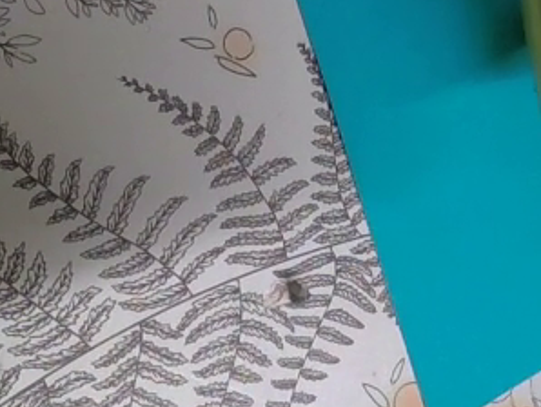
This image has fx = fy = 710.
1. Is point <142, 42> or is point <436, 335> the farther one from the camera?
Point <436, 335>.
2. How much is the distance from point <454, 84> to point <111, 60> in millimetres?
90 mm.
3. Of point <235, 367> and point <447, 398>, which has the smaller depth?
Point <235, 367>.
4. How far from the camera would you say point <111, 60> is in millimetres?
145 mm.
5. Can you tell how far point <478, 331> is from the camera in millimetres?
196 mm.
